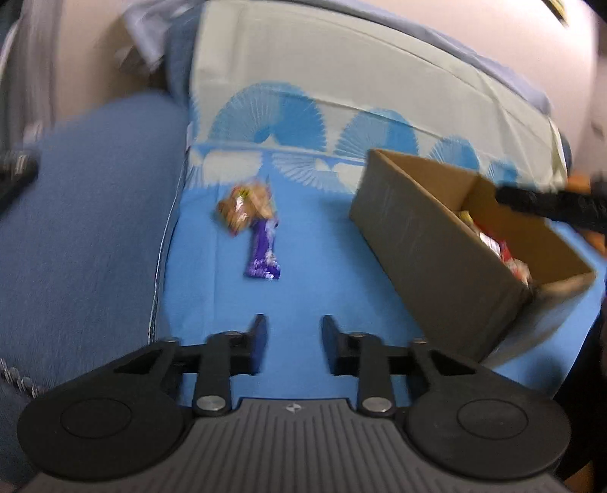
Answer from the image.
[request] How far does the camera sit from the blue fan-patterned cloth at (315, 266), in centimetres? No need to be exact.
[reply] 36cm
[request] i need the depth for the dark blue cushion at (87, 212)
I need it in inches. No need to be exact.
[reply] 5in
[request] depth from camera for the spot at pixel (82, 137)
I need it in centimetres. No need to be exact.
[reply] 18cm
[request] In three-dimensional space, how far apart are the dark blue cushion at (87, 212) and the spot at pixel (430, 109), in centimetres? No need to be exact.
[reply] 84cm
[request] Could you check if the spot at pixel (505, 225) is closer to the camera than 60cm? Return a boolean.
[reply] True
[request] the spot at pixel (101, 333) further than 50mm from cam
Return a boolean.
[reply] True
